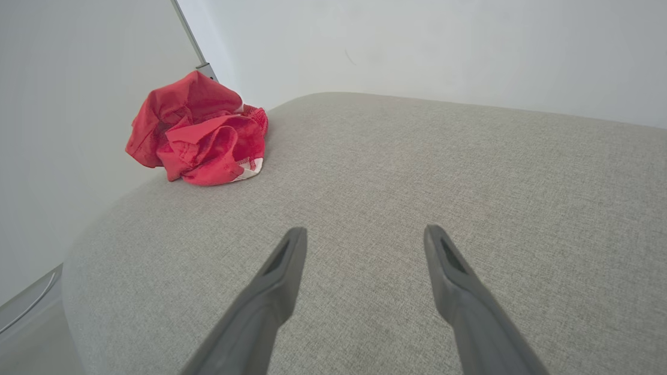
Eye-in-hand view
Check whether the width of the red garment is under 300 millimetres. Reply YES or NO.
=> YES
